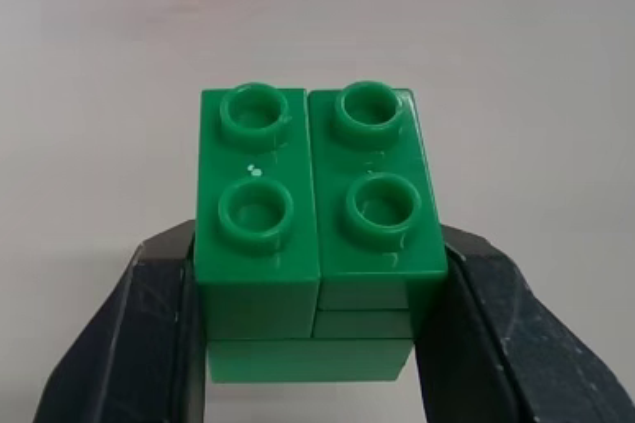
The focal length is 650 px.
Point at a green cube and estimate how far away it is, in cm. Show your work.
Location: (317, 225)
Edges: (197, 231), (442, 231)
Span in the image = 442 − 197 = 245 px
Actual span ≈ 3.2 cm
Depth = focal length × actual span / span in the image = 650 × 3.2 / 245 = 8.5 cm
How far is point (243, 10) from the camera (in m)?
0.213
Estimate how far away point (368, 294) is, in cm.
8.3
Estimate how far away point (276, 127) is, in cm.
8.8
